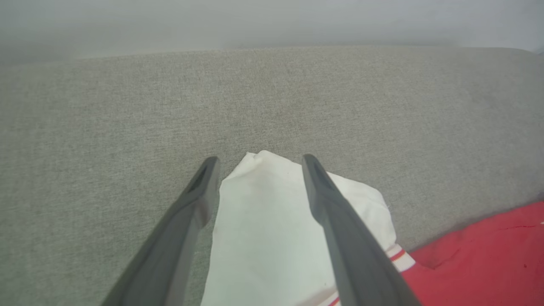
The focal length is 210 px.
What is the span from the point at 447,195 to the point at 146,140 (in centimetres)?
30.6

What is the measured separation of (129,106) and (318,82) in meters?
0.196

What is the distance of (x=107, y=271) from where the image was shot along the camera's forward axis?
14.2cm

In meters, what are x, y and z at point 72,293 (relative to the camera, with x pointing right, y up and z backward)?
(-0.136, -0.101, -0.133)

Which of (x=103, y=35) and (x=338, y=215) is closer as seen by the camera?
(x=338, y=215)

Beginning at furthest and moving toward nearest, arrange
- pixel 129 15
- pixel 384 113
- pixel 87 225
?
1. pixel 129 15
2. pixel 384 113
3. pixel 87 225

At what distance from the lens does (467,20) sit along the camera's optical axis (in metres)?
0.419

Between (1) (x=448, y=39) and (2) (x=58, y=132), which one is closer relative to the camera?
(2) (x=58, y=132)

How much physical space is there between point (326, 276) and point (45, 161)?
242mm

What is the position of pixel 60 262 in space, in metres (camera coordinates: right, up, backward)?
(-0.147, -0.082, -0.138)

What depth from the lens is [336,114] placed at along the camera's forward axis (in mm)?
229

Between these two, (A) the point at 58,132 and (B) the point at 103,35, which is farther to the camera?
(B) the point at 103,35

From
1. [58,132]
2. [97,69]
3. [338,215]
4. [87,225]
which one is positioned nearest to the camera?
[338,215]

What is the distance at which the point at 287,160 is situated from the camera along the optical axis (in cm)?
19.5

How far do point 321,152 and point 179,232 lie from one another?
0.533 ft

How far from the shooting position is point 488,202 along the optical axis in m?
0.229

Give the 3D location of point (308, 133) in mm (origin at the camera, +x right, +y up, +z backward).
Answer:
(38, 13, -212)

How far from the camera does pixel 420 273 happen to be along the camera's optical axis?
0.182 m

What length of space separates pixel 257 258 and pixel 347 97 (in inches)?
7.55

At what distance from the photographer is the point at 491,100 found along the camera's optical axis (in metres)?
0.301

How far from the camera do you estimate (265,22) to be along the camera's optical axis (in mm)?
357

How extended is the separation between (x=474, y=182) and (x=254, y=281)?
269 mm

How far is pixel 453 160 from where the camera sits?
0.782ft
